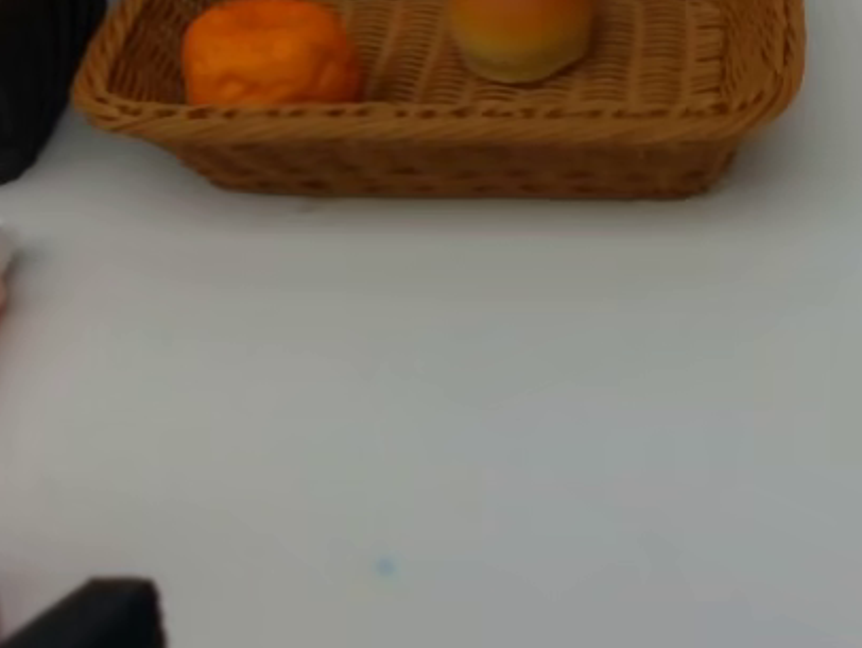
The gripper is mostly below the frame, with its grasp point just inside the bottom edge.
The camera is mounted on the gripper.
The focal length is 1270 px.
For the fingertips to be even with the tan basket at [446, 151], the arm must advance 16 in.
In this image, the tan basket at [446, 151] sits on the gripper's left.
